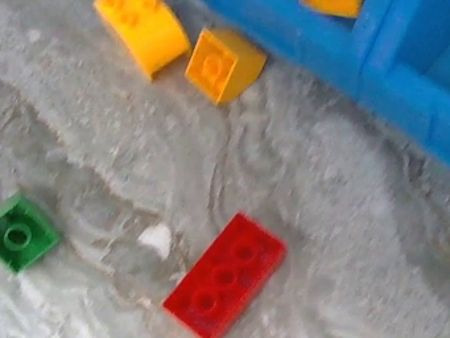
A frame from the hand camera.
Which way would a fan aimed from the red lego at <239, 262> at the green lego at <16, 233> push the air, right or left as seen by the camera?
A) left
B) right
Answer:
A) left
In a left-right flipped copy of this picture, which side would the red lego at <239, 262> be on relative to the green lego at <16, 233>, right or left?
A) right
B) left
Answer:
B) left
